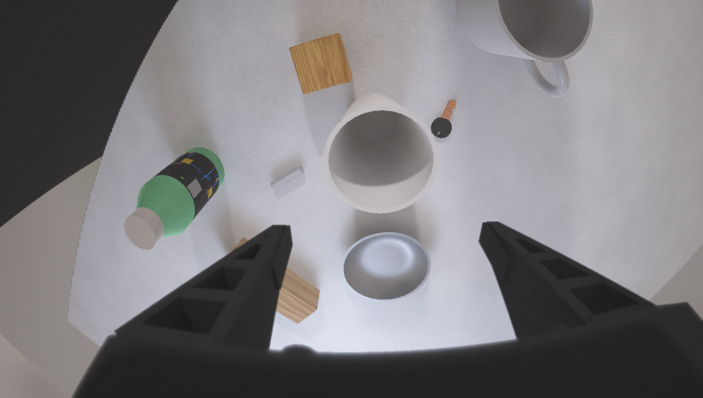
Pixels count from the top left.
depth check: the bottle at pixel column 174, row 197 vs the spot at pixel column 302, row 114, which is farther spot at pixel column 302, row 114
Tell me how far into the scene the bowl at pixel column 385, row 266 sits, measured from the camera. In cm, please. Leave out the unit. 35.3
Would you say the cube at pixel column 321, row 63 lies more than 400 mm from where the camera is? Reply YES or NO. NO
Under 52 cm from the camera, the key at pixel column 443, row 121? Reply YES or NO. YES
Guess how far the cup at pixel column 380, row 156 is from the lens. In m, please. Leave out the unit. 0.260
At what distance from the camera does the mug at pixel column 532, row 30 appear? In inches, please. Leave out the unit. 9.1
